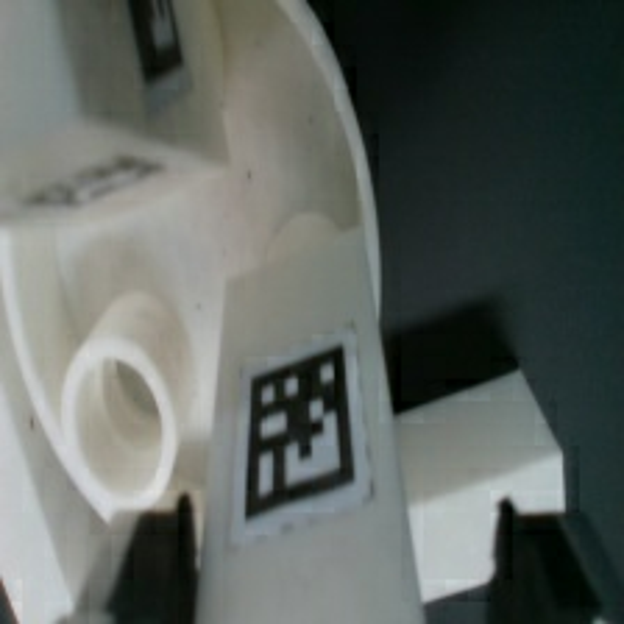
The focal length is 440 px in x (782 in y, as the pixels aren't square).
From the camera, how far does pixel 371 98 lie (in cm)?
13.4

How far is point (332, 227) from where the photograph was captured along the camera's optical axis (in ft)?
0.429

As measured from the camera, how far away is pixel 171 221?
0.135 metres

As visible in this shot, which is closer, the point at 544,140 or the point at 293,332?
the point at 293,332

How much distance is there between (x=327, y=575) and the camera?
0.068m

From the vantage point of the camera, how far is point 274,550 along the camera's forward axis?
2.84 inches

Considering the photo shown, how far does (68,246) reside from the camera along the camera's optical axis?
0.448 feet

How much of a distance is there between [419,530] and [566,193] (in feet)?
0.248

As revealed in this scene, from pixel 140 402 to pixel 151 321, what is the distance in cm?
2.6

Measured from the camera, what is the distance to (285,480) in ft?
0.256

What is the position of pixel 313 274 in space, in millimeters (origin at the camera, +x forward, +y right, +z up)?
(103, -1, 4)

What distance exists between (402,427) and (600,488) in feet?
0.251

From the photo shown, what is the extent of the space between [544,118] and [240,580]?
0.118 metres

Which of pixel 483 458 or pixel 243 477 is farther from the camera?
pixel 483 458

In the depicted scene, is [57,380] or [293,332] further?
[57,380]

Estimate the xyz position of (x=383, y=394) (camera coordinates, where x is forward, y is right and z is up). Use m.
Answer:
(0.081, 0.012, -0.009)

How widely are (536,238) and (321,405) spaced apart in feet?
0.308

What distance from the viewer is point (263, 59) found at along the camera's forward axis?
0.404 ft

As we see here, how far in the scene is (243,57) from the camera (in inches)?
4.86

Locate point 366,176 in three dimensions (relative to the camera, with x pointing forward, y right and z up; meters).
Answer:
(0.111, 0.013, 0.018)

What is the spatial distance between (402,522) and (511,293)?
0.096m
